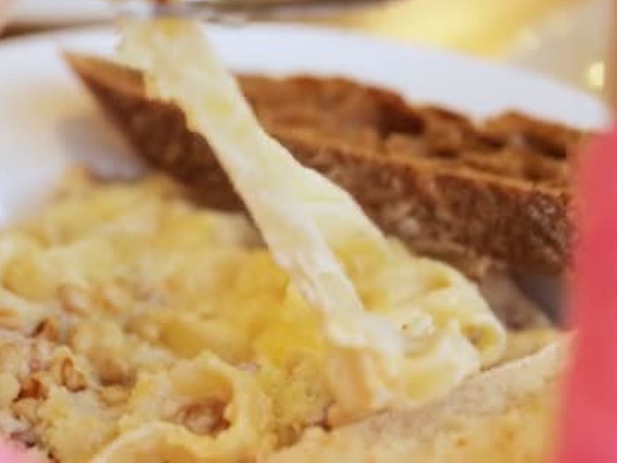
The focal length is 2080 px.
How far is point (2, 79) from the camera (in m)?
0.537
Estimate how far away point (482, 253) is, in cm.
46.2
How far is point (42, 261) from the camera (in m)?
0.458
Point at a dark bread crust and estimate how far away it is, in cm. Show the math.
Pixel: (383, 161)
Opposite edges: (70, 63), (567, 206)
Apparent size = sqrt((567 - 70)^2 + (206 - 63)^2) = 517 px
Real size ≈ 11.9 cm
Depth = focal length * real size / apparent size = 2080 * 11.9 / 517 = 47.9 cm
